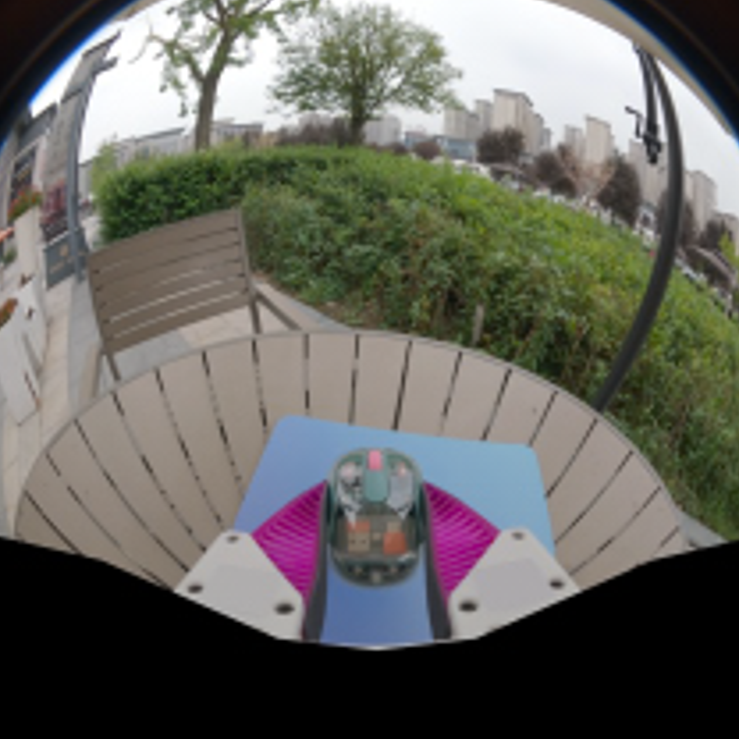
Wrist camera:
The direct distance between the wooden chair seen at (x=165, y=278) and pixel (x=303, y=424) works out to 26.4 inches.
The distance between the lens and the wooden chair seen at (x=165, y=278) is 26.1 inches.
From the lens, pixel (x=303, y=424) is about 11.4 inches away.
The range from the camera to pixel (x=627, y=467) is 10.2 inches.
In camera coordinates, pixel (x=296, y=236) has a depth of 78.5 inches.
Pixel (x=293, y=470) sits 9.8 inches from the camera.
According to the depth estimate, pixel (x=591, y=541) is 7.7 inches from the camera.
